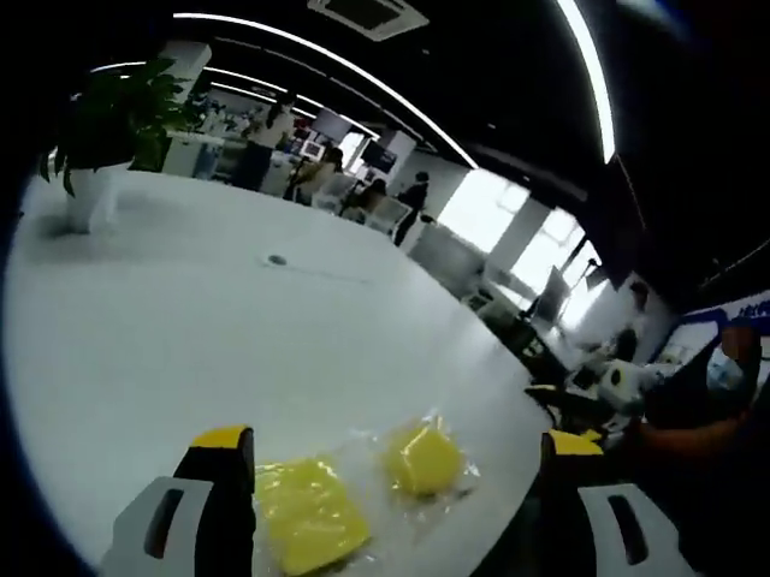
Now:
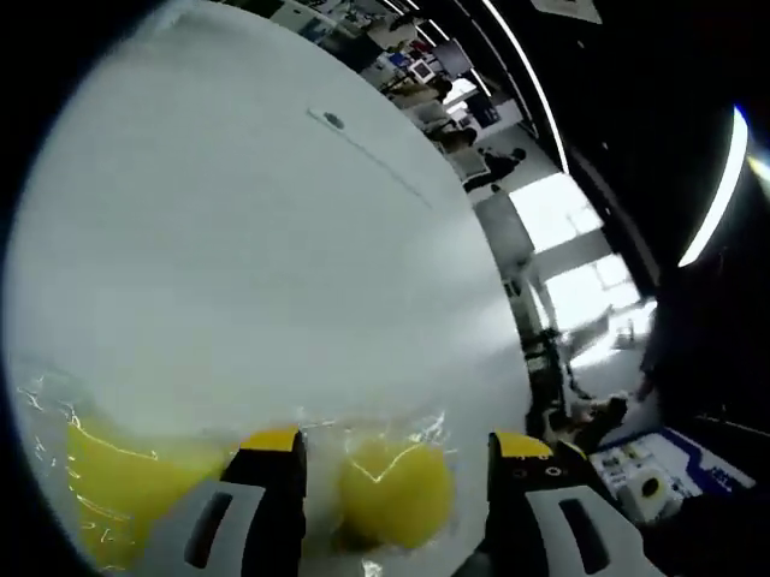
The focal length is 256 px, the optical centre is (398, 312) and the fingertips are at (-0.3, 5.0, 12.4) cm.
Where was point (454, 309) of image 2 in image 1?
[426, 349]
